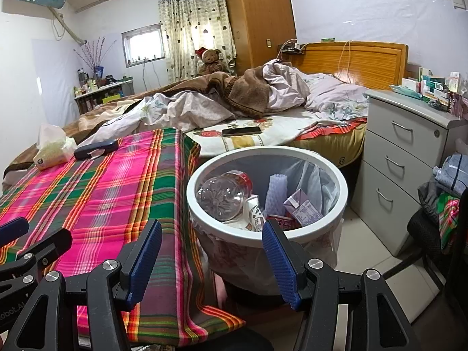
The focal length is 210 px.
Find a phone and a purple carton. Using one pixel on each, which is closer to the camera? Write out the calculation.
Phone: at (242, 130), depth: about 83.0 cm
Purple carton: at (303, 208), depth: about 28.0 cm
Compare the depths: 28.0 < 83.0
Closer to the camera: purple carton
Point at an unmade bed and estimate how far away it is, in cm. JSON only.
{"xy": [249, 103], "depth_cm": 98.0}
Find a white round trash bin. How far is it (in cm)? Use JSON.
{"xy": [323, 231], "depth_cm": 19.8}
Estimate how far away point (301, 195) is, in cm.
28.5
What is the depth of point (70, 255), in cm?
21.2
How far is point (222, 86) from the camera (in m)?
0.94
